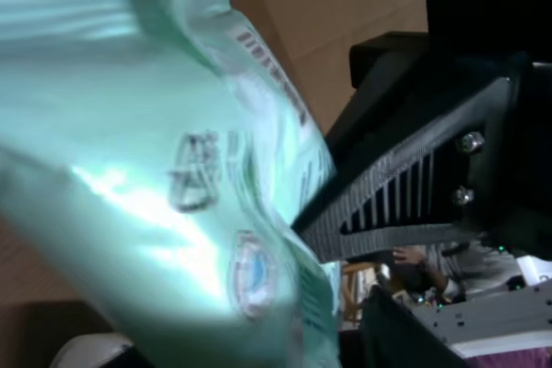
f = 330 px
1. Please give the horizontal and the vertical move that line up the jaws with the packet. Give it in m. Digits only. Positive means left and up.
(0.021, 0.057)
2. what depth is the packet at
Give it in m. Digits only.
0.054
